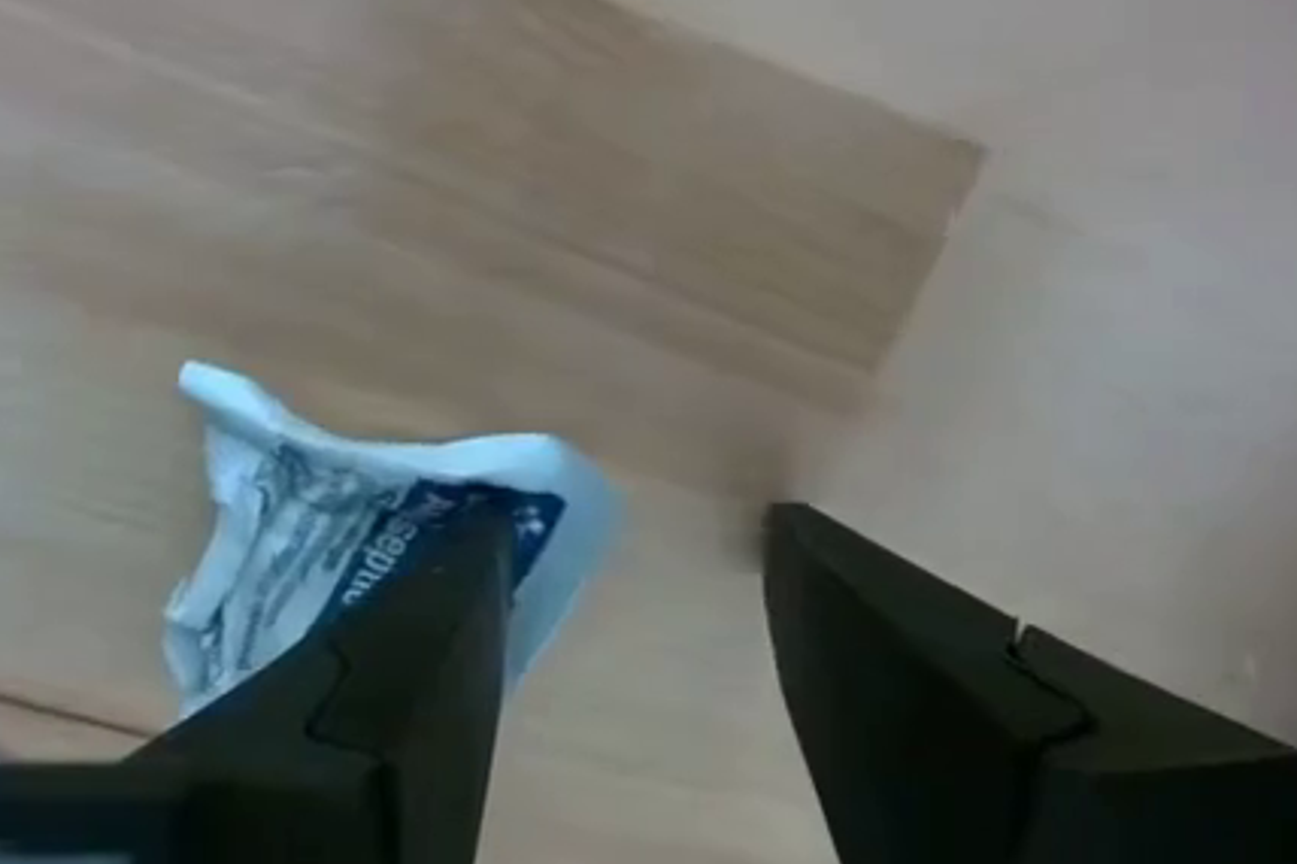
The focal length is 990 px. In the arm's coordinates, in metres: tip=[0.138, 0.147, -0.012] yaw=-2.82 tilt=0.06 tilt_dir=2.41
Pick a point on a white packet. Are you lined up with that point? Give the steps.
White packet: pixel (334, 504)
Going straight down, the gripper lands at: (658, 548)
Offset right in the image: about -0.034 m
Offset up in the image: about 0.009 m
Image right, in the arm's axes = (cos(yaw), sin(yaw)) = (cos(-2.82), sin(-2.82)) = (-0.949, -0.316)
Image up, in the arm's axes = (-sin(yaw), cos(yaw)) = (0.316, -0.949)
Move = offset right * image right + offset up * image up = -0.034 * (-0.949, -0.316) + 0.009 * (0.316, -0.949) = (0.035, 0.002) m
Goal = tip + move = (0.138, 0.147) + (0.035, 0.002) = (0.173, 0.149) m
Distance to move = sqrt(0.035^2 + 0.002^2) = 0.035 m
Lined up (within 0.02 m)? 0.035 >= 0.02, so no
